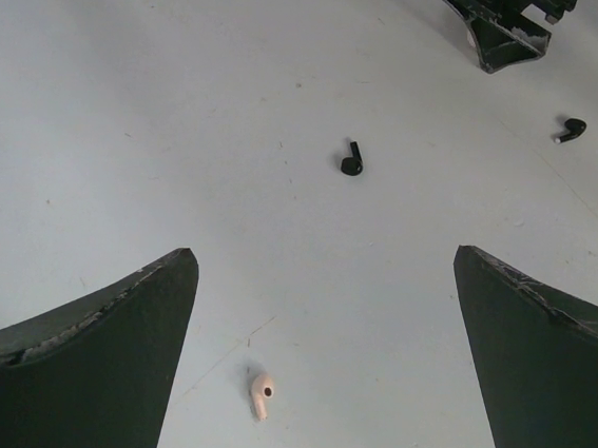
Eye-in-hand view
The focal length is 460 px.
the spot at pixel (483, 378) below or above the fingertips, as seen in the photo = below
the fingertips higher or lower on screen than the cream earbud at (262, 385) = higher
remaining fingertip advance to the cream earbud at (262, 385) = 2 centimetres
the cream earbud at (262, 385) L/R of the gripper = left
